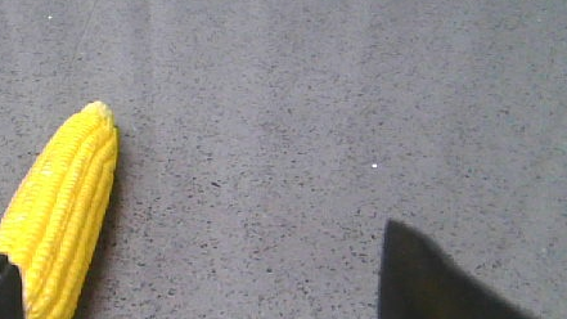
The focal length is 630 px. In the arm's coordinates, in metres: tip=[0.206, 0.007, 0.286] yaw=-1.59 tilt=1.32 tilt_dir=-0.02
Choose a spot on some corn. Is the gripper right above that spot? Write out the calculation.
Corn: at (46, 234)
Spot straight below the gripper: below the image
Offset right in the image ≈ -0.079 m
Offset up in the image ≈ 0.143 m
Image right, in the arm's axes = (cos(yaw), sin(yaw)) = (cos(-1.59), sin(-1.59)) = (-0.019, -1.000)
Image up, in the arm's axes = (-sin(yaw), cos(yaw)) = (1.000, -0.019)
Move = offset right × image right + offset up × image up = -0.079 × (-0.019, -1.000) + 0.143 × (1.000, -0.019) = (0.145, 0.076) m
New position = tip + move = (0.206, 0.007) + (0.145, 0.076) = (0.351, 0.083) m
Length of the move = √(0.145² + 0.076²) = 0.164 m
Lined up (within 0.02 m)? 0.164 ≥ 0.02, so no
